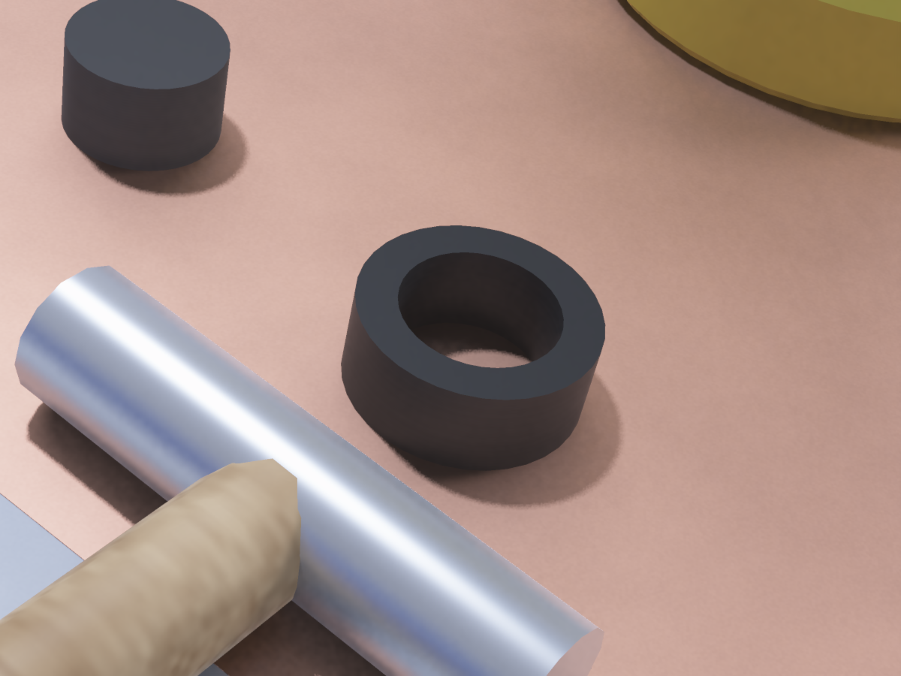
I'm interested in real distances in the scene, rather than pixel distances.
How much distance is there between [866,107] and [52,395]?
0.733 ft

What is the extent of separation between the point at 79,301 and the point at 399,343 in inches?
2.28

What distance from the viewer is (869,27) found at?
1.373 feet

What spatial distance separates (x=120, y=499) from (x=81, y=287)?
3.8cm

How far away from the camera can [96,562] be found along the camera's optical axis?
0.268 meters

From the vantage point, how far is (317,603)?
0.929 ft

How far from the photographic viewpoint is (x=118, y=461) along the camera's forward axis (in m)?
0.305

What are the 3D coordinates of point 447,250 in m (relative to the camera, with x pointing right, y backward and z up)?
(-0.001, -0.344, 0.017)

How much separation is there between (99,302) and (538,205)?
0.393 feet

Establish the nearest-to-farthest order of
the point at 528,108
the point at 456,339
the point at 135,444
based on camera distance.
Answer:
the point at 135,444 → the point at 456,339 → the point at 528,108

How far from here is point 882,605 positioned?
32.3cm

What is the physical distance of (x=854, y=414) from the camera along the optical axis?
0.360 meters

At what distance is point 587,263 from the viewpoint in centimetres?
37.9

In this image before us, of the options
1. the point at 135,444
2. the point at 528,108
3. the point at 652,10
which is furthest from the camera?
the point at 652,10

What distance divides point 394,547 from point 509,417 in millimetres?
50

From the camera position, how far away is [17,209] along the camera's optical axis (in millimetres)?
359

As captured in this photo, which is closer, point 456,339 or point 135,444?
point 135,444

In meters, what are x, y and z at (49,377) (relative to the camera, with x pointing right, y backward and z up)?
(-0.069, -0.305, -0.007)

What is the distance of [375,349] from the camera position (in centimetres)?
32.2

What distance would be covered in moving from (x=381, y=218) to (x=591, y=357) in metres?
0.070

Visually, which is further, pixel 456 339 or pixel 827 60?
pixel 827 60

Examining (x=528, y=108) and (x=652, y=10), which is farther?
(x=652, y=10)

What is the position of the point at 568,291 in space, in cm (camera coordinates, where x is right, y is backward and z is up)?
(2.3, -34.2, 0.9)
